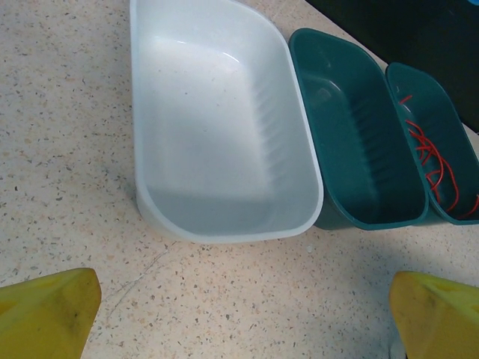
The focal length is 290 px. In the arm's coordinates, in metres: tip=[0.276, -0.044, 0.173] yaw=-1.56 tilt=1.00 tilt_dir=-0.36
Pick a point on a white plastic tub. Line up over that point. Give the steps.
White plastic tub: pixel (227, 168)
Spot straight below the gripper: (141, 300)
Gap right in the picture ≈ 0.066 m
Gap up in the picture ≈ 0.126 m
Picture right, in the arm's axes = (cos(yaw), sin(yaw)) = (cos(-1.56), sin(-1.56)) = (0.011, -1.000)
Picture up, in the arm's axes = (-sin(yaw), cos(yaw)) = (1.000, 0.011)
Move = gap right · picture right + gap up · picture up = 0.066 · (0.011, -1.000) + 0.126 · (1.000, 0.011) = (0.127, -0.065) m
New position = tip + move = (0.276, -0.044) + (0.127, -0.065) = (0.403, -0.109) m
Length of the move = √(0.127² + (-0.065)²) = 0.143 m
Already lined up (within 0.02 m)? 0.143 ≥ 0.02, so no
